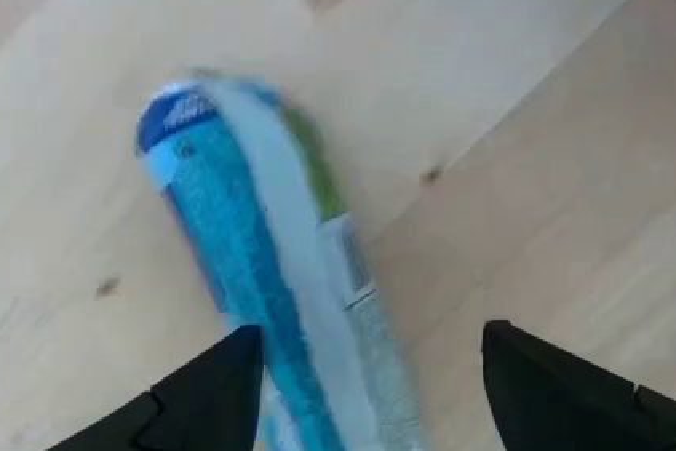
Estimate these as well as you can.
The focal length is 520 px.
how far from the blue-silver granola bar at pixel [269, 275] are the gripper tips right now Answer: The fingertips are 25 mm from the blue-silver granola bar at pixel [269, 275].
